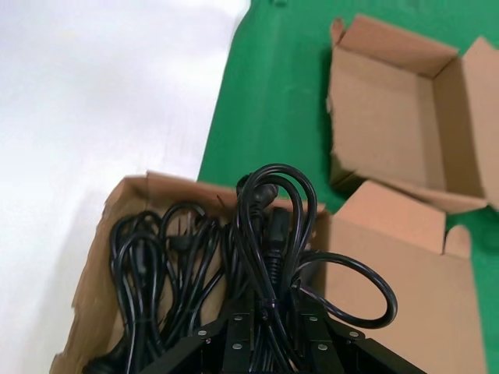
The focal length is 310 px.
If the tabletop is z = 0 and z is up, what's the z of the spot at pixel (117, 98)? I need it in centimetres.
0.0
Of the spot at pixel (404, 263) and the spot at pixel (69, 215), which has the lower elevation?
spot at pixel (69, 215)
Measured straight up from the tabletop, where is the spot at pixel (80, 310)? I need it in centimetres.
3.7
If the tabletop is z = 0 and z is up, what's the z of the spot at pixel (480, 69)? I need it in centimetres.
4.2
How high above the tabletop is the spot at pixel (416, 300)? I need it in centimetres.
2.3
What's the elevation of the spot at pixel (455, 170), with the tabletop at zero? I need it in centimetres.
1.6
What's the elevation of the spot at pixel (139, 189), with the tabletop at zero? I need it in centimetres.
2.4
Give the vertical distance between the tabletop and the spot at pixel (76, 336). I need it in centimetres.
3.6
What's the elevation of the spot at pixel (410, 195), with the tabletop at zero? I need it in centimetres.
4.3
